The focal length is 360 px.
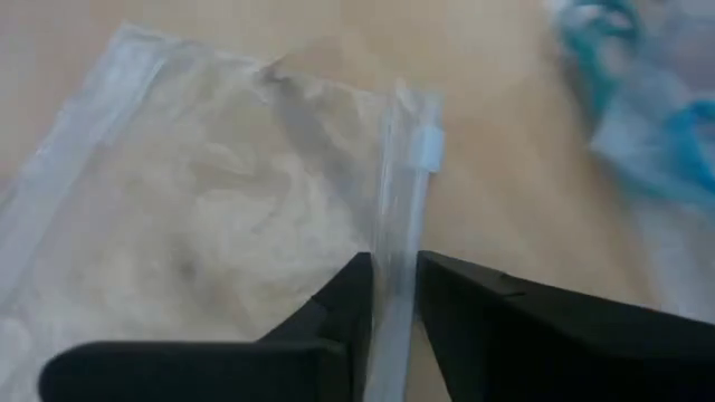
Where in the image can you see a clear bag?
[222,211]

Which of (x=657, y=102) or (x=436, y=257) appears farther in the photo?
(x=657, y=102)

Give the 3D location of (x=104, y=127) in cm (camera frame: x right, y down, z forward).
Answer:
(-9.2, -2.7, 12.9)

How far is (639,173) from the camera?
11.3 cm

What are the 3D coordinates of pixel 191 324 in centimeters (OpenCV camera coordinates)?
(-5.0, 3.6, 10.7)

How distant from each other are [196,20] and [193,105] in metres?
0.039

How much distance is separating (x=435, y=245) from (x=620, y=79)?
9.2 cm

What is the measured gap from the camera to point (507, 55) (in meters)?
0.138

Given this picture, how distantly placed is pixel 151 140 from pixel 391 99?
3.42 inches

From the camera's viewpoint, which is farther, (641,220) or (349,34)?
(349,34)

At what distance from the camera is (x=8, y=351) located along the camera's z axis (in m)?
0.106

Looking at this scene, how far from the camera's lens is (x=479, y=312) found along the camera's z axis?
68 mm

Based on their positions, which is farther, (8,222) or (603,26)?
(603,26)

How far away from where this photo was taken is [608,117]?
12.2 cm

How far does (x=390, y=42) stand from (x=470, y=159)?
0.056 m

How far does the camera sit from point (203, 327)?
107mm

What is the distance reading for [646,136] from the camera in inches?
4.59

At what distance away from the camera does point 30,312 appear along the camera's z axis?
109 mm
